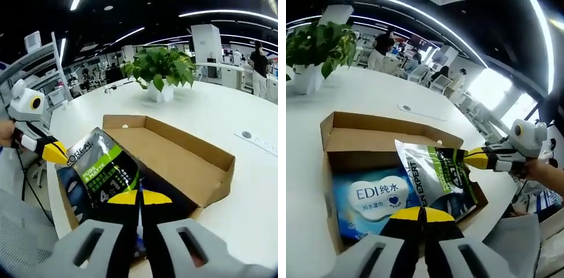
How far away from the viewer does the wipes pack @ 371,194 sit? Roughly is fine.

17 cm

Tell me how far into the scene the green pouch @ 435,174 sits, measured from the camera. Roughly is fine.

16 cm

Is it point 331,119 or point 351,171 that's closer to the camera?

point 351,171

